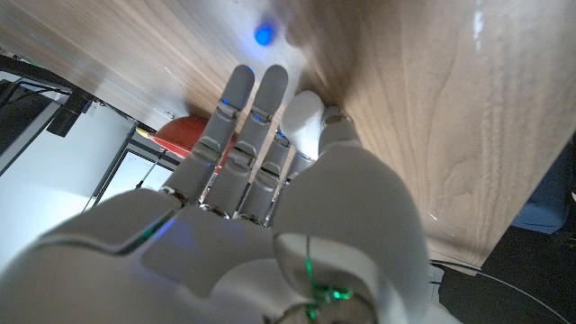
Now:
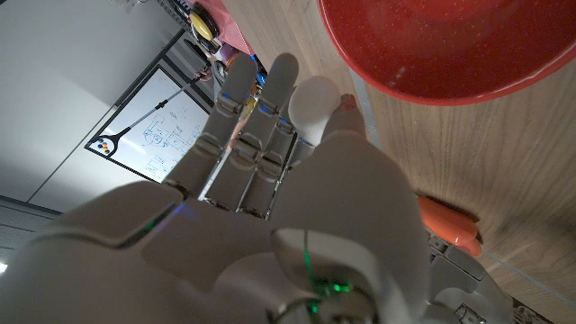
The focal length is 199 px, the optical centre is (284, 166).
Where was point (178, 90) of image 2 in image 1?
[152, 165]
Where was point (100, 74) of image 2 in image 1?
[76, 172]
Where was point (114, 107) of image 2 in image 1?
[93, 197]
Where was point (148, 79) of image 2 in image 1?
[120, 163]
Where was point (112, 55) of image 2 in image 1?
[85, 153]
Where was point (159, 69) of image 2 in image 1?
[129, 152]
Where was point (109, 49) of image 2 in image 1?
[81, 149]
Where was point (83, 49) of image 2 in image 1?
[57, 157]
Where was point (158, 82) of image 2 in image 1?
[131, 163]
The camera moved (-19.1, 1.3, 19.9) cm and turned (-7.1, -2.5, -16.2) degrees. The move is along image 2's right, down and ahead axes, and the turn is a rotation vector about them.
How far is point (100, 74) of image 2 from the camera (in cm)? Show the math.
Match in image 1: (76, 172)
Lens distortion: small, but non-square pixels can throw off triangulation
Depth by eye: about 155.2 cm
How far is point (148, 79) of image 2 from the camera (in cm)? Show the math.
Match in image 1: (120, 163)
Lens distortion: small, but non-square pixels can throw off triangulation
Depth by eye: about 152.8 cm
